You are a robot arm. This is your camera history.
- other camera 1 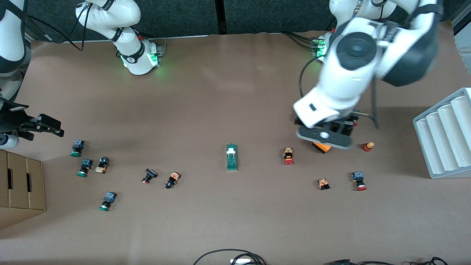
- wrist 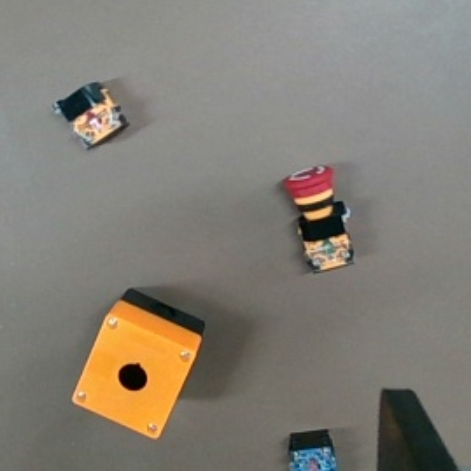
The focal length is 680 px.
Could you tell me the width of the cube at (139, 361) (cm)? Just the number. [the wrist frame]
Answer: 7.2
